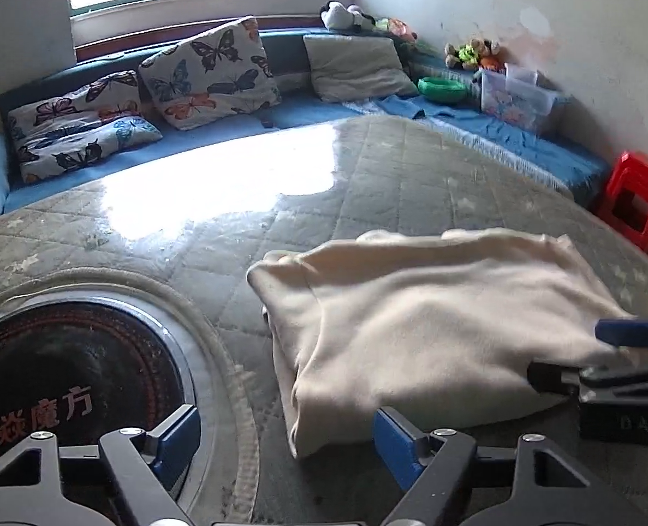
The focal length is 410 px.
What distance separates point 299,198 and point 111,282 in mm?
195

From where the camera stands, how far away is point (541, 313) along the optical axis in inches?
9.48

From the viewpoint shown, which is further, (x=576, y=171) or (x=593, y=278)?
(x=576, y=171)

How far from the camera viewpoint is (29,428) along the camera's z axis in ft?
0.589

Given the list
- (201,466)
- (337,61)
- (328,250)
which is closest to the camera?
(201,466)

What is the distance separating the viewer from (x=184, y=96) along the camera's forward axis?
5.391 feet

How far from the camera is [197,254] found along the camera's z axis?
12.46 inches

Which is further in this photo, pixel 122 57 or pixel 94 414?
pixel 122 57

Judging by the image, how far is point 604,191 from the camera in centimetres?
142.2

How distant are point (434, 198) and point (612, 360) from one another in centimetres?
25.2

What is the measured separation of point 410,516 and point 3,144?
1829mm

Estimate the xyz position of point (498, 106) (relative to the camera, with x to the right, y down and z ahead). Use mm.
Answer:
(879, -807, 1803)

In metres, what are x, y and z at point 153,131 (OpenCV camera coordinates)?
(-0.662, -0.545, 1.459)

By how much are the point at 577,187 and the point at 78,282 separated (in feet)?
5.179

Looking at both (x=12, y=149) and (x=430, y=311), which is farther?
(x=12, y=149)

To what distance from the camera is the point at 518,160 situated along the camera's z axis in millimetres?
1408

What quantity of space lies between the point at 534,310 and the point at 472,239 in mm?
78

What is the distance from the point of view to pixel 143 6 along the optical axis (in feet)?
6.309

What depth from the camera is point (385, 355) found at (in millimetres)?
201

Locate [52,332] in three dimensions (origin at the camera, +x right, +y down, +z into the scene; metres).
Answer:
(-0.197, 0.045, 0.244)

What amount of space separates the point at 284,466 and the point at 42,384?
16.7 centimetres

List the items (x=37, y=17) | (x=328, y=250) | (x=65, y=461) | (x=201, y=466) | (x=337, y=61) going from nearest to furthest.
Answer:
(x=65, y=461)
(x=201, y=466)
(x=328, y=250)
(x=37, y=17)
(x=337, y=61)

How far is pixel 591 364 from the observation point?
0.199 metres
